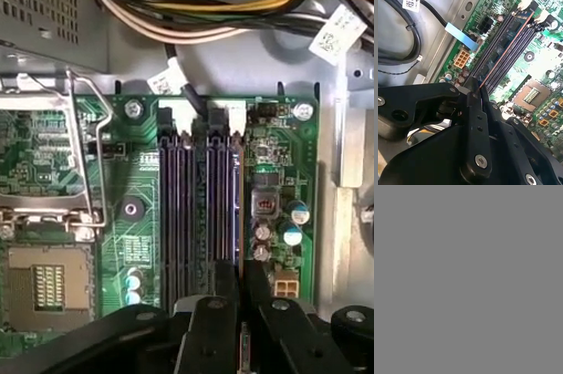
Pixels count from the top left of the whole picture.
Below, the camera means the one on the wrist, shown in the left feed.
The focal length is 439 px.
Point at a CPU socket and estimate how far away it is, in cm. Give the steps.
Position in the image: (46, 282)
Edge pixels: (3, 288), (93, 288)
Size in pixels = 93 − 3 = 90 px
Actual size ≈ 4.0 cm
Distance from the camera = focal length × actual size / size in pixels = 439 × 4.0 / 90 = 19.5 cm
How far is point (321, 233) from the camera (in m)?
0.201
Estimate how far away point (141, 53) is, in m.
0.192
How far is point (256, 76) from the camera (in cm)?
19.3
